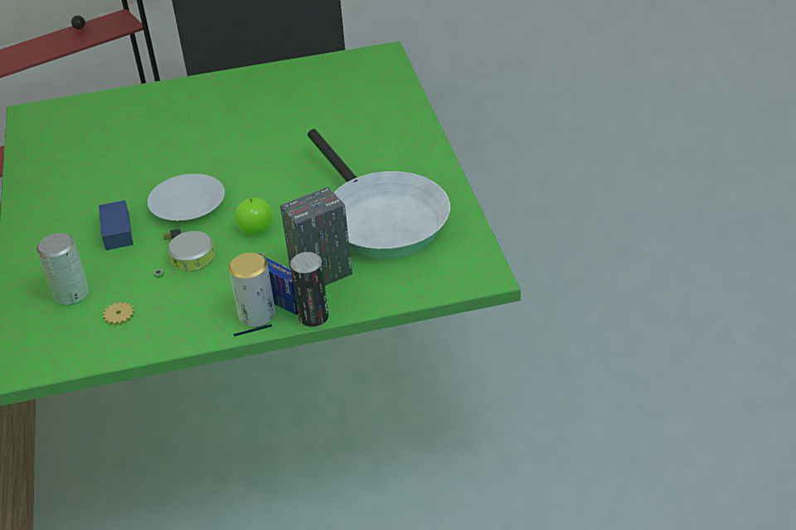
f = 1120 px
Of the two, the can at (x=309, y=289) and point (x=296, y=49), the one nearest the camera is the can at (x=309, y=289).
Of point (x=195, y=269) and point (x=316, y=56), the camera is farther from point (x=316, y=56).
Going straight from point (x=296, y=49) to the can at (x=309, y=289) covers 4.0 ft.
From the lens, point (x=707, y=401) is about 8.5 ft away.
In this image, the depth of point (x=437, y=197) is roughly 7.1 ft.
From where the picture was taken, point (x=757, y=143) is about 11.0 ft away.
